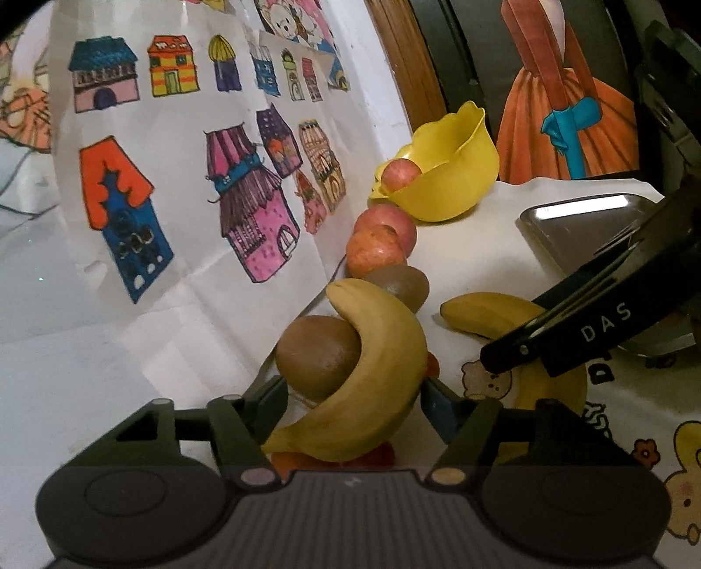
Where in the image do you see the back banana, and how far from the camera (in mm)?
(372,371), 146 mm

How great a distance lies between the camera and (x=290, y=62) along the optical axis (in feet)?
0.894

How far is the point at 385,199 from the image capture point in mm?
443

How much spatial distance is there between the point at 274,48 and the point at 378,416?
335 millimetres

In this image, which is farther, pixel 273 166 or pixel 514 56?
pixel 514 56

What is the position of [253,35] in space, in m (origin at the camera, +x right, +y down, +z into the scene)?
(-0.092, -0.248, 0.214)

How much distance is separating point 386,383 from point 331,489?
0.088 meters

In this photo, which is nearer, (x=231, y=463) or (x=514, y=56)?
(x=231, y=463)

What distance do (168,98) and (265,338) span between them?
16.3 centimetres

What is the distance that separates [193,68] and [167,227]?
0.115m

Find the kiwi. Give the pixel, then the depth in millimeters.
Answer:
(317,350), 190 millimeters

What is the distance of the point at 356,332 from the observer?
19.9 cm

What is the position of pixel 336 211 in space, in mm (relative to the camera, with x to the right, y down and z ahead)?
(-17, -94, 326)

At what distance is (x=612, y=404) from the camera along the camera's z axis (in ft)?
0.429

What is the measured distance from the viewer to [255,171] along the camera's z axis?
0.215 m

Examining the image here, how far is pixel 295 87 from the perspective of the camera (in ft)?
0.936

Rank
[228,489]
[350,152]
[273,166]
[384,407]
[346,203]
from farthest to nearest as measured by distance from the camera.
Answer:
[350,152], [346,203], [273,166], [384,407], [228,489]

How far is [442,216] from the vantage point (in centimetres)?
42.7

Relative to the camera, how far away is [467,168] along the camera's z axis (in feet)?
1.194
